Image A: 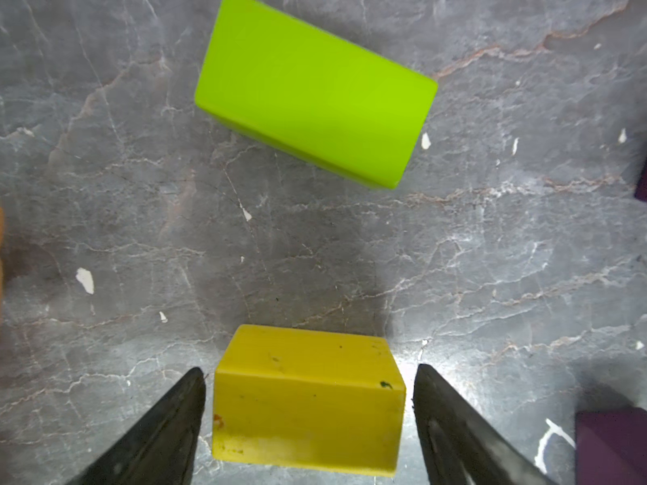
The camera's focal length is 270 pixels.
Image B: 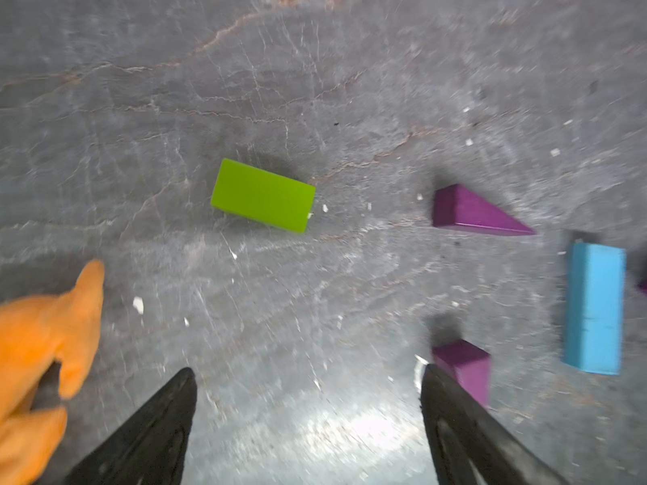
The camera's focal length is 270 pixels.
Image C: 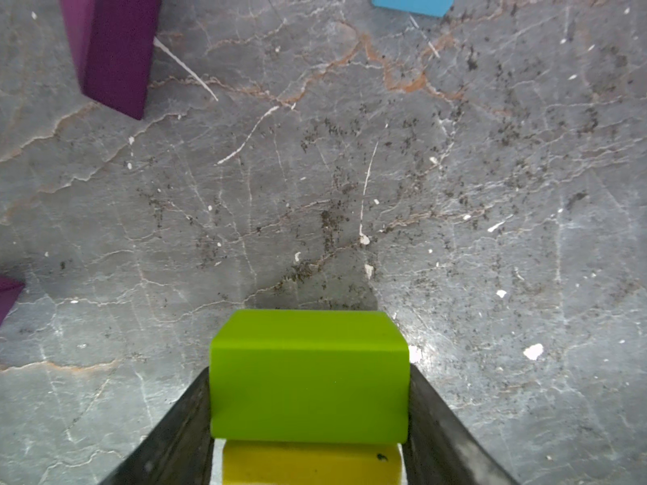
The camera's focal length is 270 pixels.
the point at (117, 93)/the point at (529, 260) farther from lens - The point at (529, 260)
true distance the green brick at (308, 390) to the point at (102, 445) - 4.4 inches
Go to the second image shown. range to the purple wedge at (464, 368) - 6.9 inches
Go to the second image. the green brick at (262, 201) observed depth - 6.4 inches
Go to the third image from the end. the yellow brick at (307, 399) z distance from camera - 3.1 inches
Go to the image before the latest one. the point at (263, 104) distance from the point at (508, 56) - 7.8 inches
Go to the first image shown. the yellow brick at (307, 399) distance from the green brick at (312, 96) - 3.2 inches
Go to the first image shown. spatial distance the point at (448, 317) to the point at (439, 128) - 2.7 inches
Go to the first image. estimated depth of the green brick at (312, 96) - 2.9 inches
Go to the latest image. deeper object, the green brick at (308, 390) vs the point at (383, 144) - The point at (383, 144)
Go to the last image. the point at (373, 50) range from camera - 4.1 inches
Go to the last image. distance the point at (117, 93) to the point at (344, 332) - 4.3 inches
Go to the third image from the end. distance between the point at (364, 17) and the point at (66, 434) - 7.8 inches
